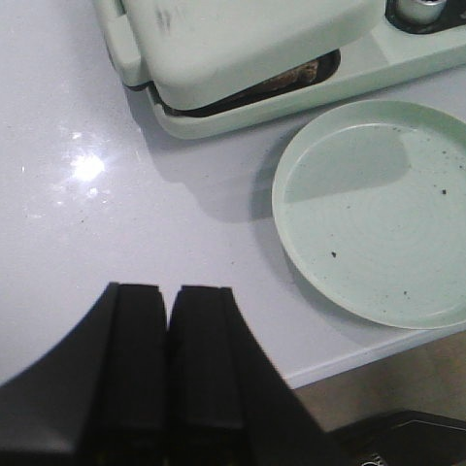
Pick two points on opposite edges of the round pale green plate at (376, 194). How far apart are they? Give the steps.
True size ~ 17.7 cm
Edge pixels: (376, 101), (376, 320)
Size in pixels = 320 - 101 = 219 px
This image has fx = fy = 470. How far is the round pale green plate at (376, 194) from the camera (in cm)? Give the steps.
Depth = focal length * true size / size in pixels = 470 * 17.7 / 219 = 38.0 cm
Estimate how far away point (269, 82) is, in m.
0.345
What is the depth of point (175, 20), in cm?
32.6
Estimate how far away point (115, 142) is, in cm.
41.8
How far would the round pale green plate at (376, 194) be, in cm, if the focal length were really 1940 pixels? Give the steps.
Depth = focal length * true size / size in pixels = 1940 * 17.7 / 219 = 156.8 cm
